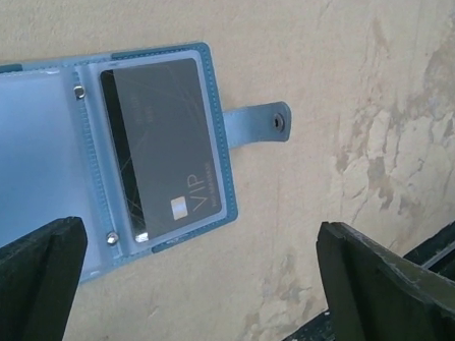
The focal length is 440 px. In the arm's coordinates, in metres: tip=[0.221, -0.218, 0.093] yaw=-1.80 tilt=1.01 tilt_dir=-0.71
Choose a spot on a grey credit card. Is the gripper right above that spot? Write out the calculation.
Grey credit card: at (152, 93)
Where the gripper would land: (112, 207)
Offset right in the picture ≈ 0.020 m
Offset up in the picture ≈ 0.056 m
Picture right, in the arm's axes = (cos(yaw), sin(yaw)) = (cos(-1.80), sin(-1.80)) = (-0.227, -0.974)
Picture up, in the arm's axes = (-sin(yaw), cos(yaw)) = (0.974, -0.227)
Move = offset right * picture right + offset up * picture up = 0.020 * (-0.227, -0.974) + 0.056 * (0.974, -0.227) = (0.050, -0.032) m
Goal = tip + move = (0.221, -0.218) + (0.050, -0.032) = (0.271, -0.250) m
Length of the move = sqrt(0.050^2 + (-0.032)^2) = 0.059 m
Lined up (within 0.02 m)? 0.059 >= 0.02, so no
